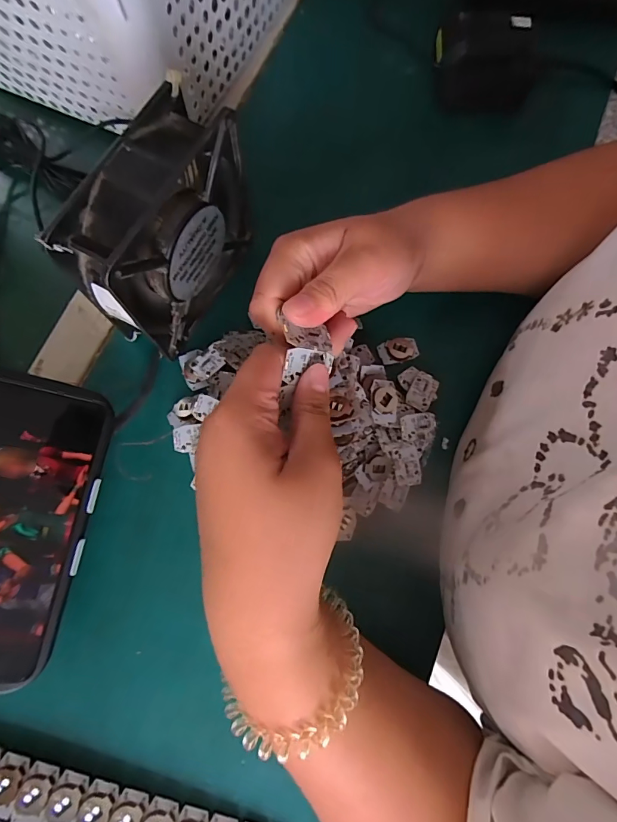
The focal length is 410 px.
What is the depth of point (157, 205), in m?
0.241
